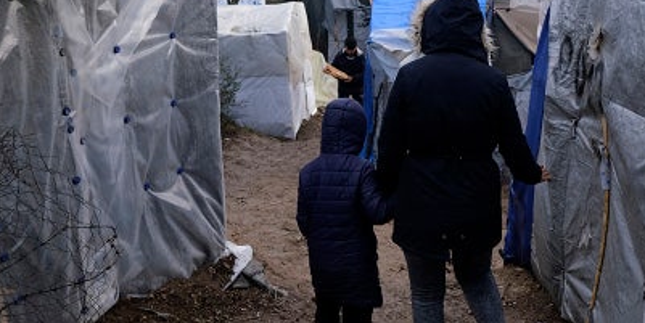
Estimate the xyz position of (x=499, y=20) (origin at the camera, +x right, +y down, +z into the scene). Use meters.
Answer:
(2.07, -1.66, 11.76)

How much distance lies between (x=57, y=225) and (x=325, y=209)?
57.8 inches

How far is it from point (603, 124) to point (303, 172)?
1.59 m

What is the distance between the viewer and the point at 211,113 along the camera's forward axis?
715 centimetres

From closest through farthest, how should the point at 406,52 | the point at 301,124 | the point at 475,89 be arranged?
the point at 475,89 → the point at 406,52 → the point at 301,124

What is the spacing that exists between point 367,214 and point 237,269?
107 inches

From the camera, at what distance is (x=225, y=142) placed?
579 inches

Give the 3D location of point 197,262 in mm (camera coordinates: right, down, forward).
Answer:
(-854, 693, 7041)

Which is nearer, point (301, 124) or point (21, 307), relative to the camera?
point (21, 307)

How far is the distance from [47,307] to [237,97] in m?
11.4

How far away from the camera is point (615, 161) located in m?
4.87

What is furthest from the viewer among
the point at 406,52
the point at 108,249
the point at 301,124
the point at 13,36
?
the point at 301,124

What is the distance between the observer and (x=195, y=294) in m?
6.65

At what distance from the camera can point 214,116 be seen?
23.6ft

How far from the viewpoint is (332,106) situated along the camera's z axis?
4.83 m

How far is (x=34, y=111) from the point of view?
17.1 ft

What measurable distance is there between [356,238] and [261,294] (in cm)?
244

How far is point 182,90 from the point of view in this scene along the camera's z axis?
22.6ft

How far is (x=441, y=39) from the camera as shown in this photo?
4.38 m

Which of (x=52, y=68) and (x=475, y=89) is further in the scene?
(x=52, y=68)

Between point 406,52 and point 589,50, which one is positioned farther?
point 406,52

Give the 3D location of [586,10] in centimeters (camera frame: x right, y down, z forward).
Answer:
(153, -88, 579)

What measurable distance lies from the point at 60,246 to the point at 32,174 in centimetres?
75
